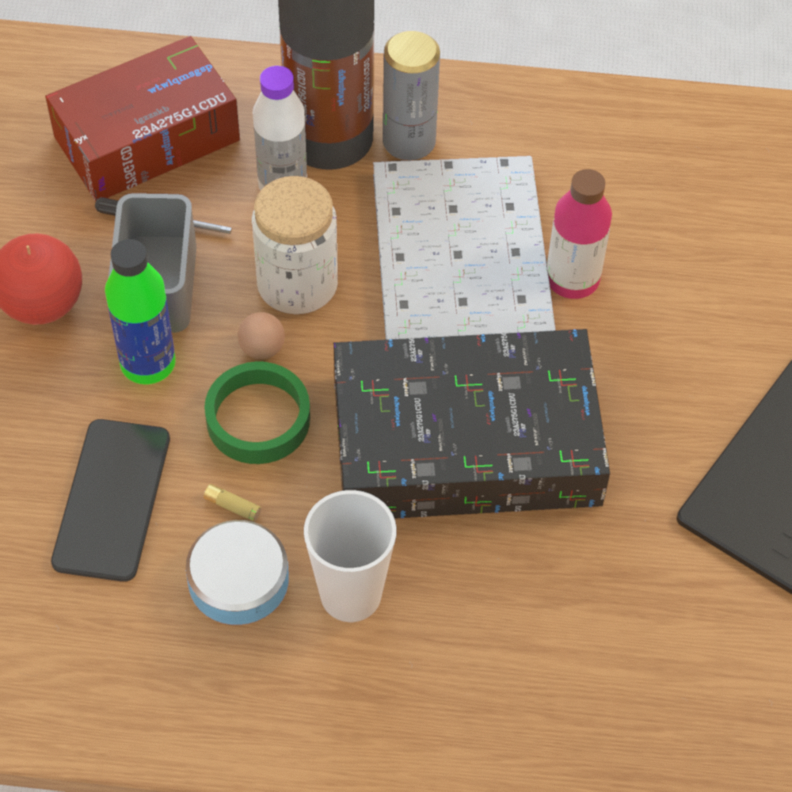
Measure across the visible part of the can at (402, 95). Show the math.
Actual span ~ 5.1 cm
Edges: (383, 95), (437, 96)
Span in the image = sqrt((437 - 383)**2 + (96 - 95)**2) = 54 px
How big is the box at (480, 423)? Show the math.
Actual span ~ 22.7 cm
Edges: (338, 432), (600, 416)
Span in the image = sqrt((600 - 338)**2 + (432 - 416)**2) = 262 px
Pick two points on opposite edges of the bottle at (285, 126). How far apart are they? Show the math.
Actual span ~ 4.6 cm
Edges: (254, 129), (304, 125)
Span in the image = sqrt((304 - 254)**2 + (129 - 125)**2) = 50 px
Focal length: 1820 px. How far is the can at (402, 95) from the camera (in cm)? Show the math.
Distance from the camera = focal length * actual span / span in the image = 1820 * 5.1 / 54 = 171.9 cm
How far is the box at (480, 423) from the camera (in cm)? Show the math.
Distance from the camera = focal length * actual span / span in the image = 1820 * 22.7 / 262 = 157.7 cm
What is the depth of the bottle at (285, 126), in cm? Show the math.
Distance from the camera = focal length * actual span / span in the image = 1820 * 4.6 / 50 = 167.4 cm
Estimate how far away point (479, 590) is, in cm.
154.2
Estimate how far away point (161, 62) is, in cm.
177.7
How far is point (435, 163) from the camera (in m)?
1.769
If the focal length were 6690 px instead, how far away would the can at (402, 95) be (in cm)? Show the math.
Distance from the camera = focal length * actual span / span in the image = 6690 * 5.1 / 54 = 631.8 cm
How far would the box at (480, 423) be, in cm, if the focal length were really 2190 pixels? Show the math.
Distance from the camera = focal length * actual span / span in the image = 2190 * 22.7 / 262 = 189.7 cm
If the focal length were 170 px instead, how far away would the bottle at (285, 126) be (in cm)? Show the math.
Distance from the camera = focal length * actual span / span in the image = 170 * 4.6 / 50 = 15.6 cm
